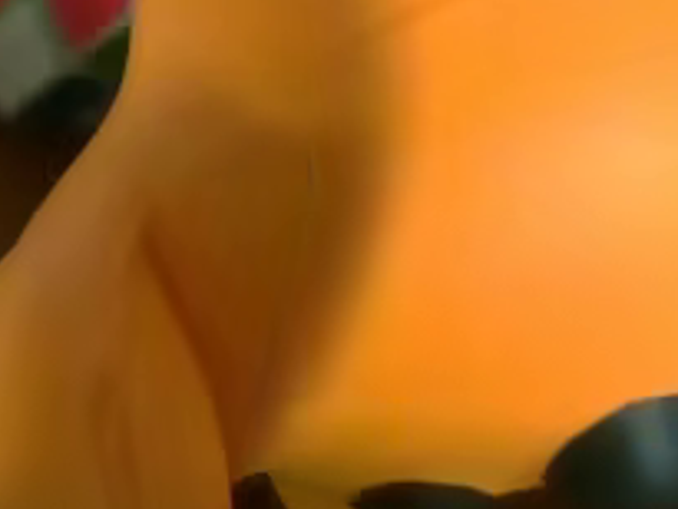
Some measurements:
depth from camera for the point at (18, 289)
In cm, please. 8.7 centimeters
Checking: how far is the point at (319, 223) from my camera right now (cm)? 9.3 centimeters
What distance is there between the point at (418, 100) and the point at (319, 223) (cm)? 1.3 centimeters
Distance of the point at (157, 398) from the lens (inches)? 3.2 inches
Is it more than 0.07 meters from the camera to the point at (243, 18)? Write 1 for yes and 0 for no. 1
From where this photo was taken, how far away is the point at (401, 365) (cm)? 9.5 centimeters
